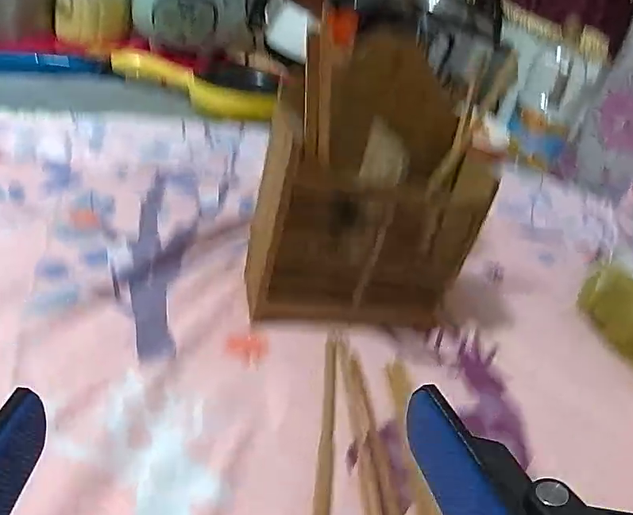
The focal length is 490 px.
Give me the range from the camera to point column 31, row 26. ~74.9 cm
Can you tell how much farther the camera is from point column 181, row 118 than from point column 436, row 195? ~31.1 cm
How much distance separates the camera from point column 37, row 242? ~32.0 cm
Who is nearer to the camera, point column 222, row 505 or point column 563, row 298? point column 222, row 505
